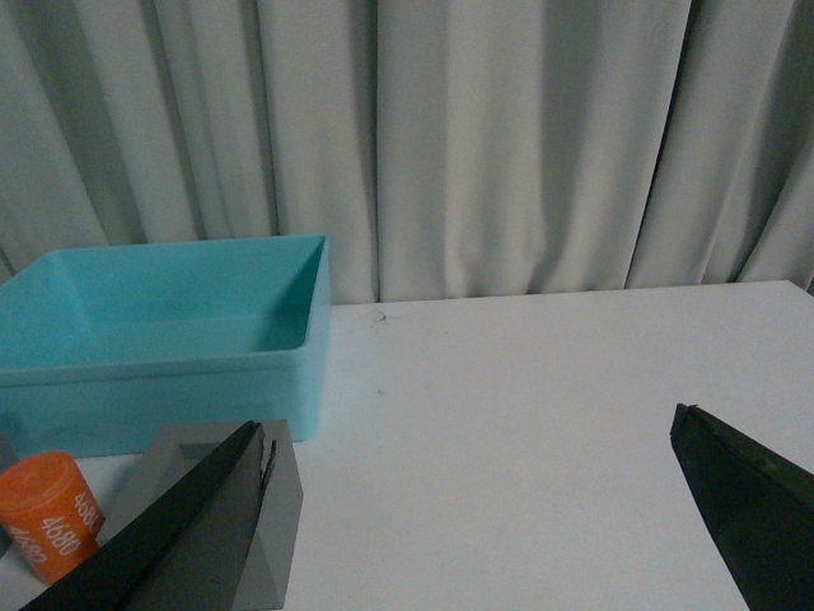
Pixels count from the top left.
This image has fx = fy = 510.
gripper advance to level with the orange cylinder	4.9 inches
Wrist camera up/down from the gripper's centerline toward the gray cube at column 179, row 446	Down
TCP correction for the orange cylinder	Left 8.8 inches / down 7.5 inches
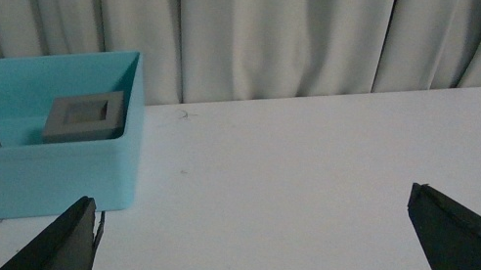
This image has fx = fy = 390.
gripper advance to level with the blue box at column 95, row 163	9.4 inches
